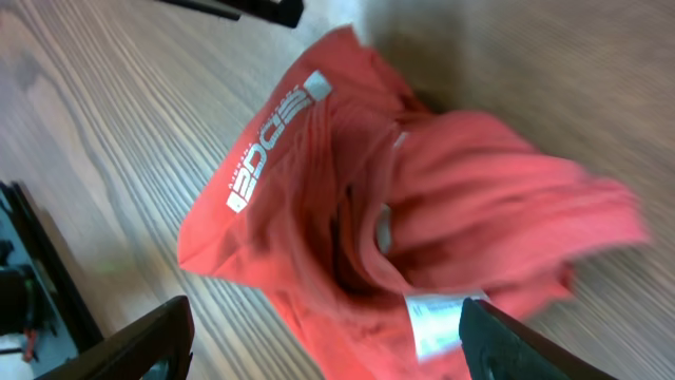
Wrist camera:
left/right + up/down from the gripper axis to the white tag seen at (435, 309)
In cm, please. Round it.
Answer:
Aligning the claw with the white tag seen at (435, 309) in the tool frame takes 4 cm to the right and 4 cm down.
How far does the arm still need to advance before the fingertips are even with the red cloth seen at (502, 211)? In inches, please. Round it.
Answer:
Moving straight along its axis, the tool tip reaches the level of the red cloth seen at (502, 211) after 2 in.
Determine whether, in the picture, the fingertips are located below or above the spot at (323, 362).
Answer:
The fingertips appear above the spot at (323, 362) in the picture.
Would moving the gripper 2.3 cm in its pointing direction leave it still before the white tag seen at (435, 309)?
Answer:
Yes.
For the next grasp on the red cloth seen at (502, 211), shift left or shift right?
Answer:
The red cloth seen at (502, 211) is positioned to the gripper's right.
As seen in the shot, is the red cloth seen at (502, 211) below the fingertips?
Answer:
No.
